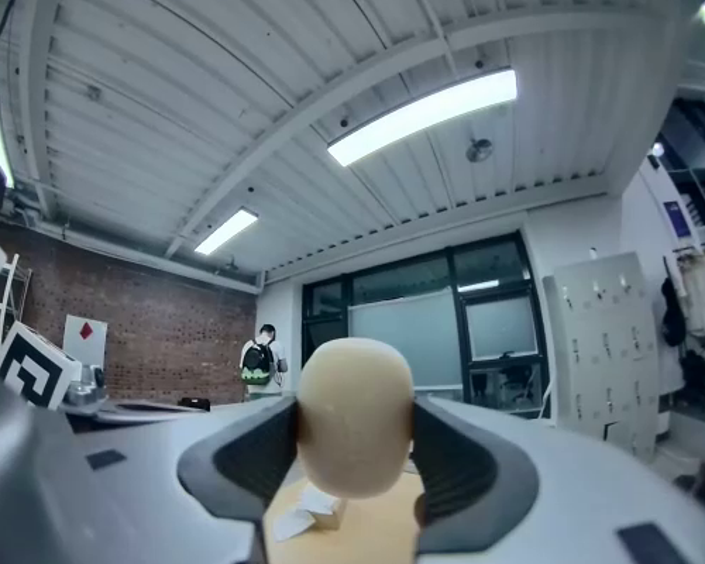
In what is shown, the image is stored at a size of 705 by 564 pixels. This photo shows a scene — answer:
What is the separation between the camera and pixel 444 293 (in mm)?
2580

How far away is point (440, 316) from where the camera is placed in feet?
8.292

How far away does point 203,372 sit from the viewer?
2.897 meters

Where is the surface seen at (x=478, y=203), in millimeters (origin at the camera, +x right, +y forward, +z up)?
(1466, 2195, 926)

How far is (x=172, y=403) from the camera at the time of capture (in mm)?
2342

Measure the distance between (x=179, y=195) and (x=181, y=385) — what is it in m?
2.725

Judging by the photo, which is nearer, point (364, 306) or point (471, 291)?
point (471, 291)

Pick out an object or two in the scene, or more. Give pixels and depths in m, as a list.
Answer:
- soap [357,413]: 0.079 m

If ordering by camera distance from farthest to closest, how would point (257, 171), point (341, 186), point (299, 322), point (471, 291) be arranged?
point (299, 322)
point (471, 291)
point (341, 186)
point (257, 171)

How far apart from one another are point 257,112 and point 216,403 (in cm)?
401.7

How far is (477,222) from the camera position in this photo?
2206 mm

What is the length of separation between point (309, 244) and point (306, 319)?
52.82 inches

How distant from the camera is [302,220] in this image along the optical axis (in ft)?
8.395

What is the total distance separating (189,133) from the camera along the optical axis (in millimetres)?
1244

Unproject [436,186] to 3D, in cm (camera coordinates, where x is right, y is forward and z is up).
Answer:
(87.2, 204.0, 100.2)

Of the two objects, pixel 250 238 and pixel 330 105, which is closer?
pixel 330 105

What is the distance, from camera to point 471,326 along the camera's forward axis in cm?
229.0

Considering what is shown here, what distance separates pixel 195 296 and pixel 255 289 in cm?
107.7
